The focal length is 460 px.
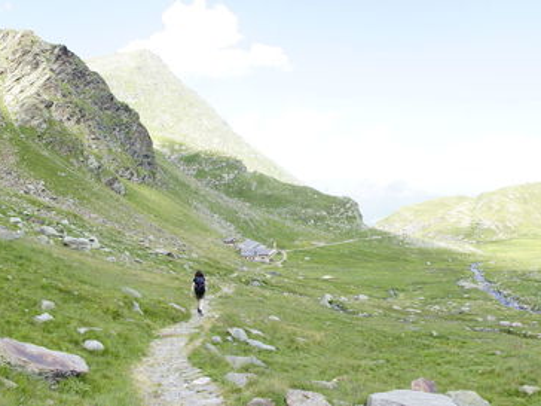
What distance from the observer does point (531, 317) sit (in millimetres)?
66209

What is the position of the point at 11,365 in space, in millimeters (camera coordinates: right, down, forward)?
(-8620, 5385, 15590)

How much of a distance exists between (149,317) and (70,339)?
9.90m

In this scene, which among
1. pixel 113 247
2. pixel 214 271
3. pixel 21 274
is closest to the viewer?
pixel 21 274

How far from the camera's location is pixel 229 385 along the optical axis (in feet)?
61.1

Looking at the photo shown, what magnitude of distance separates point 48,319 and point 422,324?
4282cm

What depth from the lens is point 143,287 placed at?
3893 cm

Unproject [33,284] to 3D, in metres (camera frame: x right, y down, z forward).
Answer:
(-13.97, 4.82, 27.62)

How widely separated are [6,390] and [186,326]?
1776 cm

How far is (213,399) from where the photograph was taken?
56.6 ft

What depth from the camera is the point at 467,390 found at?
2086 centimetres

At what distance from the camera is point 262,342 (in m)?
30.2

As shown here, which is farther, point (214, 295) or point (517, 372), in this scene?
point (214, 295)

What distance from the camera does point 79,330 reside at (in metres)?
22.4

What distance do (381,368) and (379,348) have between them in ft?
28.1

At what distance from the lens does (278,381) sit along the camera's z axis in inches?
746

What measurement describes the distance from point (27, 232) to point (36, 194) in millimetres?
37171

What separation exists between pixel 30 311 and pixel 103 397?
9.72 metres

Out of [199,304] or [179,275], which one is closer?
[199,304]

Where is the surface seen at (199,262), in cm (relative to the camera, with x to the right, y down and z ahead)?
(-1072, 903, 7087)

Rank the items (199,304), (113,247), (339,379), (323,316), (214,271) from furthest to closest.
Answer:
(214,271) → (113,247) → (323,316) → (199,304) → (339,379)

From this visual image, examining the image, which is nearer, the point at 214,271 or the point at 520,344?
the point at 520,344

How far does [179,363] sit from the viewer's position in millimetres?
22326
